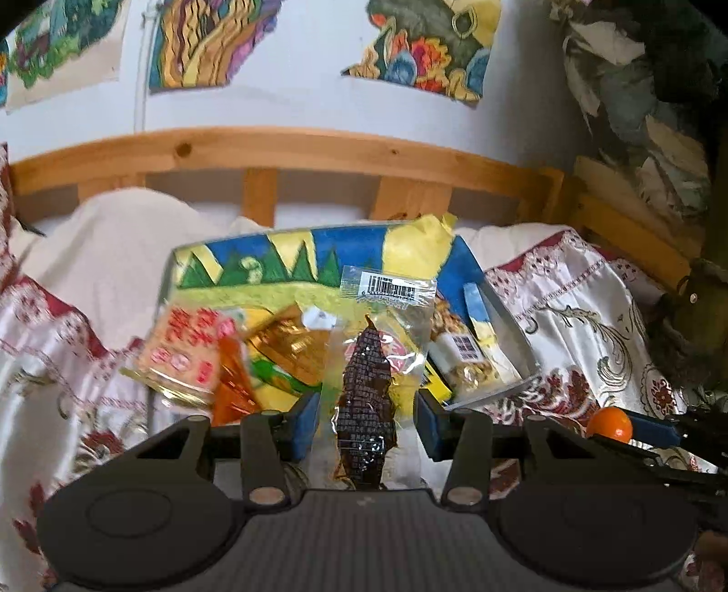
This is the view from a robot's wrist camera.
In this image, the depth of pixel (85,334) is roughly 26.0 cm.
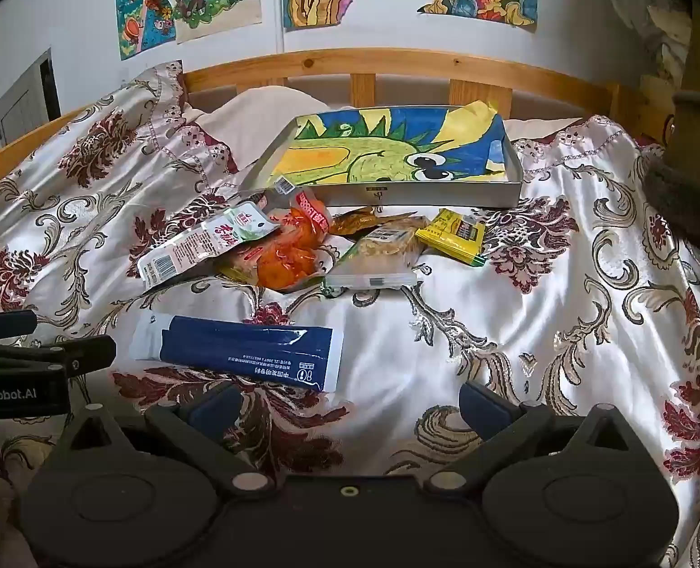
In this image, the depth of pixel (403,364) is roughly 21.4 cm.
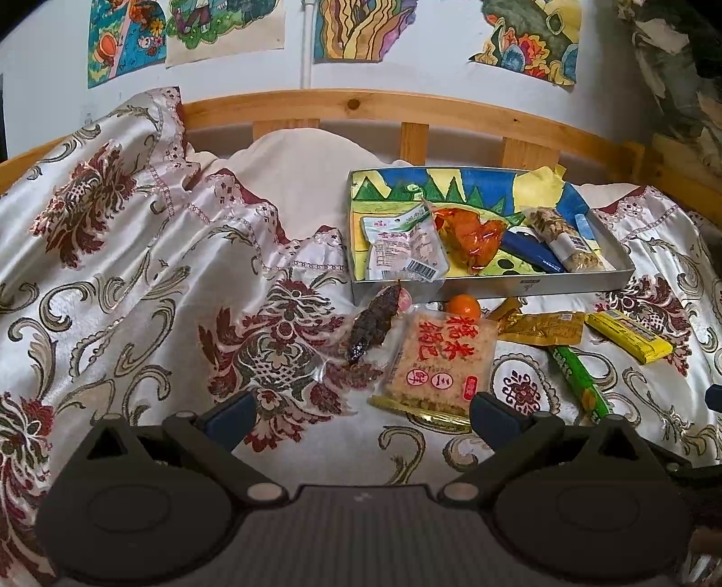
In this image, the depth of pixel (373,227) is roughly 41.2 cm.
